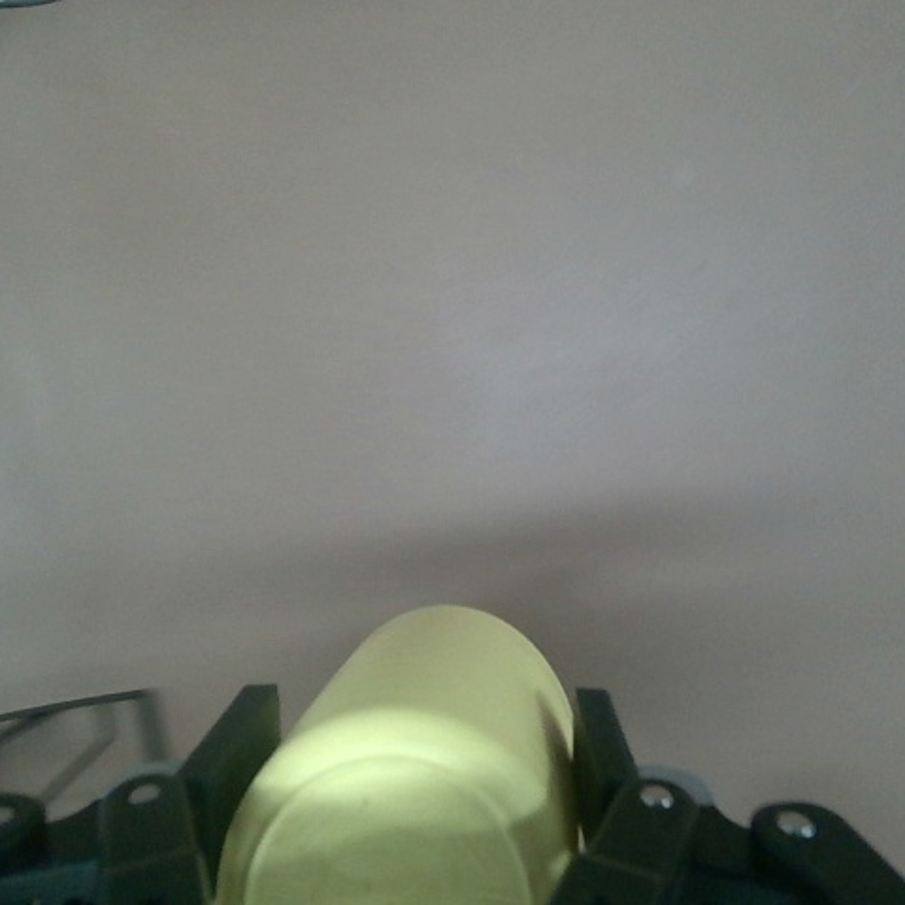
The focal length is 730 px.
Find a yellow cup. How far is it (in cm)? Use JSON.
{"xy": [421, 783], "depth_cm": 11.6}
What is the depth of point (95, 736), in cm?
43.2
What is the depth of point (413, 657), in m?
0.152
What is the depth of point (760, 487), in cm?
38.7
